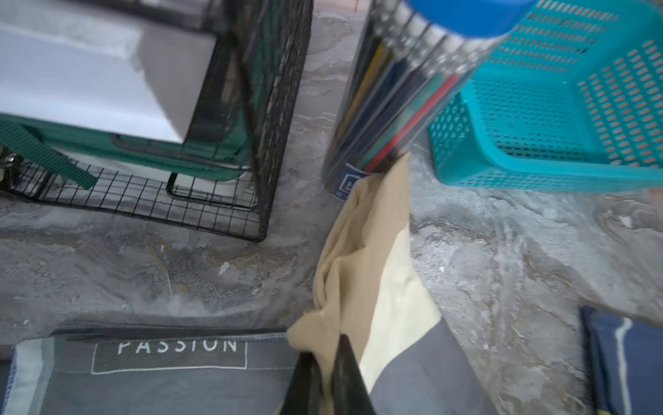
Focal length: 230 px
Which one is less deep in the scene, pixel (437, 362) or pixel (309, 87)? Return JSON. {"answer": "pixel (437, 362)"}
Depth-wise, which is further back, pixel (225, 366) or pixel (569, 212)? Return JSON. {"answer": "pixel (569, 212)"}
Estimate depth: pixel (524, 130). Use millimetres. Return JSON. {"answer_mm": 344}
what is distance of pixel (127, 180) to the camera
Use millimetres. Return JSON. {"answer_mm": 236}
